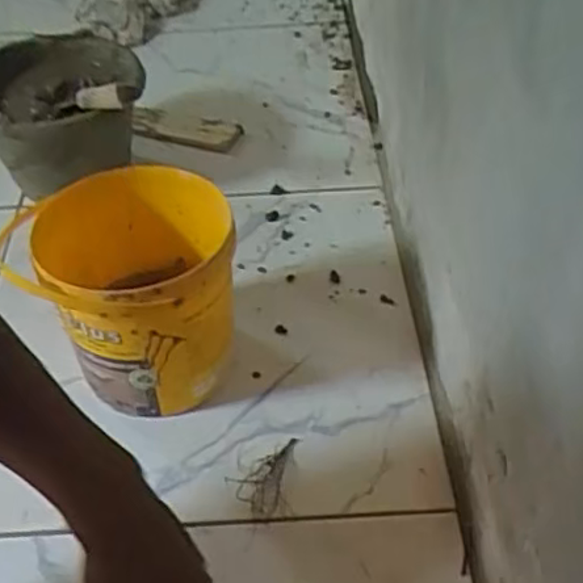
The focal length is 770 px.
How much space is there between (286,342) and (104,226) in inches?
9.66

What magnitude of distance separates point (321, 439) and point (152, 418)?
0.570 feet

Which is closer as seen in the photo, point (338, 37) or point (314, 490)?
point (314, 490)

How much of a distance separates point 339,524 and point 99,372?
27.4 cm

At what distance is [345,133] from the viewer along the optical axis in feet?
3.95

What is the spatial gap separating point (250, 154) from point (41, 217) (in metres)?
0.42

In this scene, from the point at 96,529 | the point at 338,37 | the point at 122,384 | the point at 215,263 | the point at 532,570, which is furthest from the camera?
the point at 338,37

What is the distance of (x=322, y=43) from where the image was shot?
1.45 metres

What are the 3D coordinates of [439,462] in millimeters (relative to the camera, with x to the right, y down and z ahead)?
(148, 172, 769)

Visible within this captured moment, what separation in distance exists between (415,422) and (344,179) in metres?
0.45

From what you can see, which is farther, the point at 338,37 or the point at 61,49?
the point at 338,37

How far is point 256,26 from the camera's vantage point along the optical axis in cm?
146.1

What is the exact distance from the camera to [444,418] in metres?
0.78

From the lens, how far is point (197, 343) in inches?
29.04

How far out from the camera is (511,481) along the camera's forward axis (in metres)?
0.56

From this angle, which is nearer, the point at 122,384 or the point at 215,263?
the point at 215,263

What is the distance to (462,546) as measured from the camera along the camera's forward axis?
682mm

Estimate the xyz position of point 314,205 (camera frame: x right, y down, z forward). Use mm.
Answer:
(31, -117, 1062)

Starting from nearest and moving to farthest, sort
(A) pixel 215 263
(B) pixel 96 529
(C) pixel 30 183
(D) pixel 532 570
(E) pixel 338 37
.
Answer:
(B) pixel 96 529
(D) pixel 532 570
(A) pixel 215 263
(C) pixel 30 183
(E) pixel 338 37

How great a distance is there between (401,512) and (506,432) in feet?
0.60

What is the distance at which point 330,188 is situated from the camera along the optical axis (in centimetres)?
107.6

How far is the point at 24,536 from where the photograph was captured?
0.70m

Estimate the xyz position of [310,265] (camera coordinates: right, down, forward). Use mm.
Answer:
(24, -32, 968)
